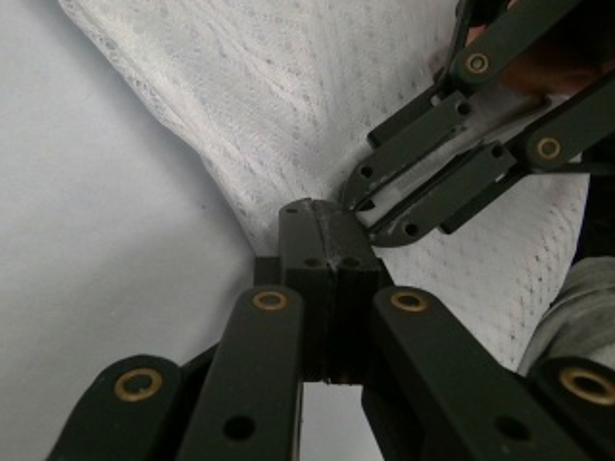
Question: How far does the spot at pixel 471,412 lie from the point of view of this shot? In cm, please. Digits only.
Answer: 4.9

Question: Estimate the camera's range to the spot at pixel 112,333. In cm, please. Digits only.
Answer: 8.6

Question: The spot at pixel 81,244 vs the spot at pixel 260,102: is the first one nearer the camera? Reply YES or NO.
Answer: YES

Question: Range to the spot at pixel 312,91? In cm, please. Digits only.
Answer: 12.3

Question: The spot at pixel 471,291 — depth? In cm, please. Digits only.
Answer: 15.1

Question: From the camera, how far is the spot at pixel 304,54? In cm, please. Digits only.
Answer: 12.3

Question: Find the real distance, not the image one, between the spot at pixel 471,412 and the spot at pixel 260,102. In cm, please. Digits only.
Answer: 9.0

